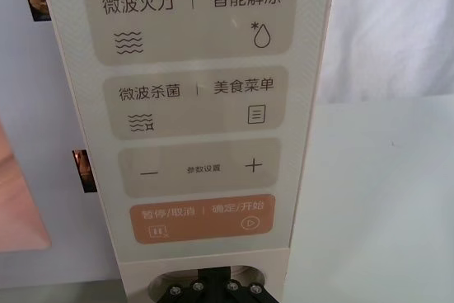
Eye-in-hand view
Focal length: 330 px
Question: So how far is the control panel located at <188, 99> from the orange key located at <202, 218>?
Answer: Roughly 5.4 cm in a straight line.

